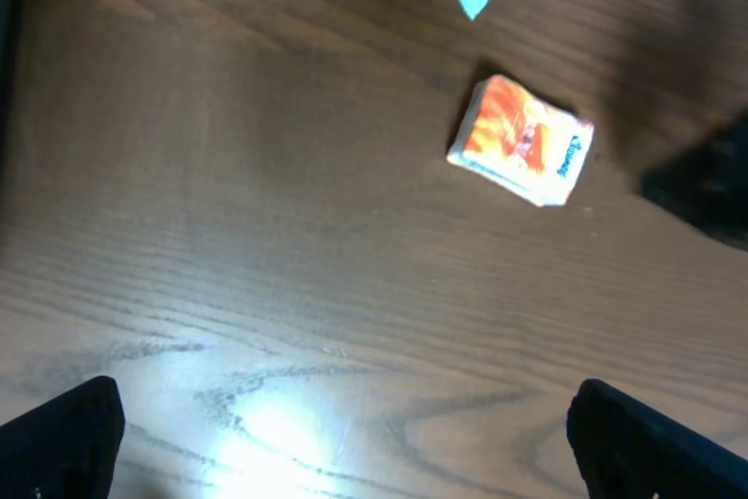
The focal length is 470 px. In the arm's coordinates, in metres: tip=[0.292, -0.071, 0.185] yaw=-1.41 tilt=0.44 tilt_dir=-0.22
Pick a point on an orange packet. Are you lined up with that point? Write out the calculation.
Orange packet: at (521, 144)
Spot straight below the gripper: (286, 277)
Gap right in the picture ~ 0.142 m
Gap up in the picture ~ 0.082 m
Picture right, in the arm's axes = (cos(yaw), sin(yaw)) = (cos(-1.41), sin(-1.41)) = (0.160, -0.987)
Picture up, in the arm's axes = (-sin(yaw), cos(yaw)) = (0.987, 0.160)
Move = gap right * picture right + gap up * picture up = 0.142 * (0.160, -0.987) + 0.082 * (0.987, 0.160) = (0.104, -0.127) m
New position = tip + move = (0.292, -0.071) + (0.104, -0.127) = (0.396, -0.198) m
Distance to move = sqrt(0.104**2 + (-0.127)**2) = 0.164 m
Lined up (within 0.02 m)? 0.164 >= 0.02, so no
